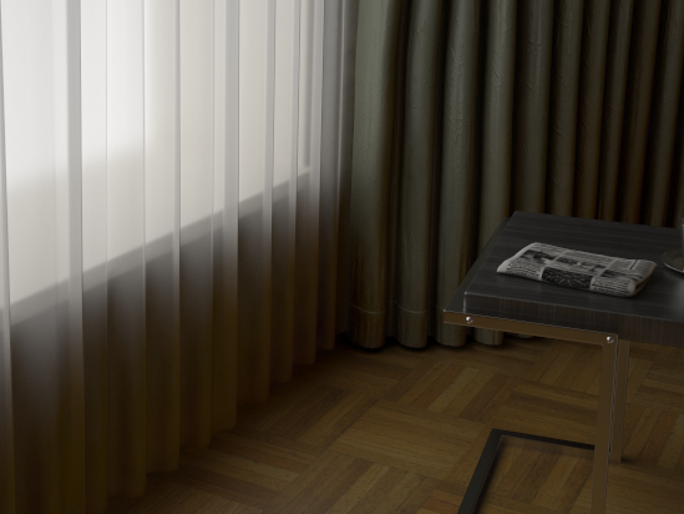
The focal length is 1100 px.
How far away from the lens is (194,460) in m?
2.34

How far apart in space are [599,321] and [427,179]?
104 cm

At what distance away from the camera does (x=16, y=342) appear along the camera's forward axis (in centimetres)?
181

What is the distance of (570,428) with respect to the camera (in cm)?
249

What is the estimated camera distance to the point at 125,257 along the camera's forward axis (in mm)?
1993

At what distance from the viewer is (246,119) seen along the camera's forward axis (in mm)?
2295

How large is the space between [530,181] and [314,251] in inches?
23.6

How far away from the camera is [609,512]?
218 centimetres

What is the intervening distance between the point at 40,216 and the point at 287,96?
0.78m

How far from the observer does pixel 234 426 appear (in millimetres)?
2395

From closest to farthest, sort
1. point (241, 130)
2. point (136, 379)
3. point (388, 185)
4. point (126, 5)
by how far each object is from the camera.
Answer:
point (126, 5) → point (136, 379) → point (241, 130) → point (388, 185)

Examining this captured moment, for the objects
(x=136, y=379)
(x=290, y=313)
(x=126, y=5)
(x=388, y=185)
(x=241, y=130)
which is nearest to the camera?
(x=126, y=5)

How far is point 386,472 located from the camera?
231 centimetres

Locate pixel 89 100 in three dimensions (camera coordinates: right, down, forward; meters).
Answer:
(-0.42, -0.26, 1.83)

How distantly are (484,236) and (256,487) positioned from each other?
2.96 ft

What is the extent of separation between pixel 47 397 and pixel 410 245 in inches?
46.2

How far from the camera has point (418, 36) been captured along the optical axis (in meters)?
2.61

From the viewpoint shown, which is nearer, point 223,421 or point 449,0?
point 223,421

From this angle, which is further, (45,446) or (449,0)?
(449,0)

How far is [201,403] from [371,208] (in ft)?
2.28

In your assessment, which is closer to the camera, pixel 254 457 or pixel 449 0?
pixel 254 457

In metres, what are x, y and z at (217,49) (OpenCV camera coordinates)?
(-0.24, -0.40, 2.11)

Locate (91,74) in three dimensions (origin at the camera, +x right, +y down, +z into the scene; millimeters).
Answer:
(-414, -301, 1817)
